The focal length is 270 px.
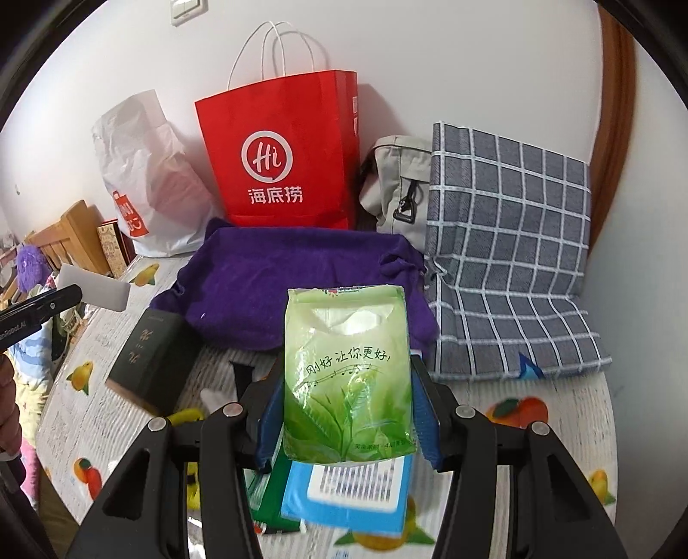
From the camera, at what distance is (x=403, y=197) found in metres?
0.362

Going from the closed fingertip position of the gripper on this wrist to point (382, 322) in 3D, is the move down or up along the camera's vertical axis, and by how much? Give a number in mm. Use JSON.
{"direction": "up", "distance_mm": 25}

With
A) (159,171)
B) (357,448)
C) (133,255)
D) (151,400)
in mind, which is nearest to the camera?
(357,448)

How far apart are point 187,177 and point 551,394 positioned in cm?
63.6

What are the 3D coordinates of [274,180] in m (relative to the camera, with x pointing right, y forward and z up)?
(-0.114, 0.365, 0.169)

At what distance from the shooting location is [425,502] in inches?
6.83

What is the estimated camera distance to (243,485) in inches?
1.89

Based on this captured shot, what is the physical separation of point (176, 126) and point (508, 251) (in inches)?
26.16

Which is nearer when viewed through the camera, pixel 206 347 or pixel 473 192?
pixel 473 192

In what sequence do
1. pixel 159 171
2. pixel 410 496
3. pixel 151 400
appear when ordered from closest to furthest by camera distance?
pixel 410 496 → pixel 151 400 → pixel 159 171

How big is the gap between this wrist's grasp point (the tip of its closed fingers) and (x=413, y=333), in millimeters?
151

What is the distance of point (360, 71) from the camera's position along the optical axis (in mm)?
319

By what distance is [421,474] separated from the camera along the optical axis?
19.4 cm

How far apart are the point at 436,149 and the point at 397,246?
14.4 centimetres

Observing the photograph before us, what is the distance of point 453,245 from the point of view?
0.304 m

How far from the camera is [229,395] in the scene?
0.257 metres

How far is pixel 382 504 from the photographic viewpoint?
13.9 cm

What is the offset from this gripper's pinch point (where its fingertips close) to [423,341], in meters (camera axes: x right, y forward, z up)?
(0.074, 0.131, -0.014)

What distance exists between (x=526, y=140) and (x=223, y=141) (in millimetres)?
517

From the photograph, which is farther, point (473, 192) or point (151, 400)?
point (473, 192)

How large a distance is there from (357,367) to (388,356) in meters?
0.013

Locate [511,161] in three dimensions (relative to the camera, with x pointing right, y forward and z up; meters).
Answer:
(0.205, 0.261, 0.166)

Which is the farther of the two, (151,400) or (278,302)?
(278,302)

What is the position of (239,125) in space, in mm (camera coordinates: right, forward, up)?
(-160, 304, 241)

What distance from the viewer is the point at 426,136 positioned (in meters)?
0.385

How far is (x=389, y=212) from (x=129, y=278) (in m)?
0.527

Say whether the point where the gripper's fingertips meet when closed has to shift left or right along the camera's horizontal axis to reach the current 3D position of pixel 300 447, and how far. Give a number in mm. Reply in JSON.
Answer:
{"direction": "left", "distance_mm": 19}
